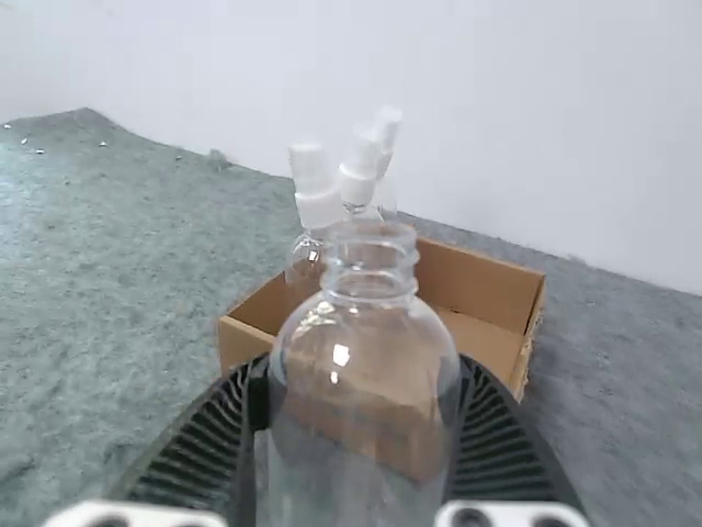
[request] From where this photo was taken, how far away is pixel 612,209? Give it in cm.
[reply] That's 44.0 centimetres.
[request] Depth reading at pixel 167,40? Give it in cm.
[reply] Approximately 60.2 centimetres.
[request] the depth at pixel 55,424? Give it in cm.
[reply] 26.4 centimetres, roughly.
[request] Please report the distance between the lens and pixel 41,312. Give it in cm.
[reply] About 36.1 centimetres.
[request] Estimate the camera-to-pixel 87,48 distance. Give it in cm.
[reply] Its depth is about 67.1 centimetres.
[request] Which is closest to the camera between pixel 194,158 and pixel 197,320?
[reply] Pixel 197,320.
